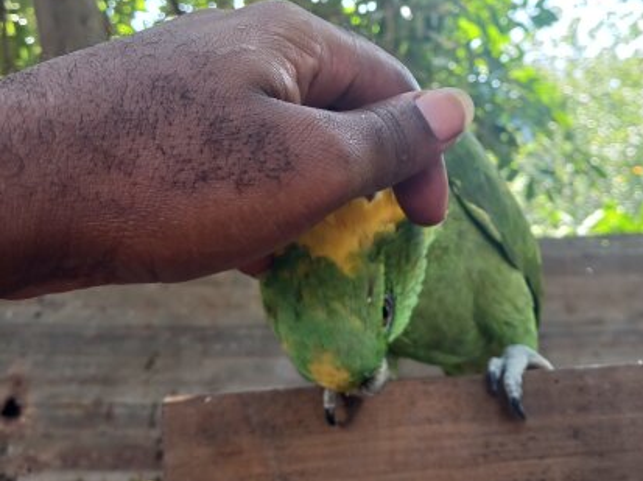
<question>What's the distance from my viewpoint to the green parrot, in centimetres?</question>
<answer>57.8 cm</answer>
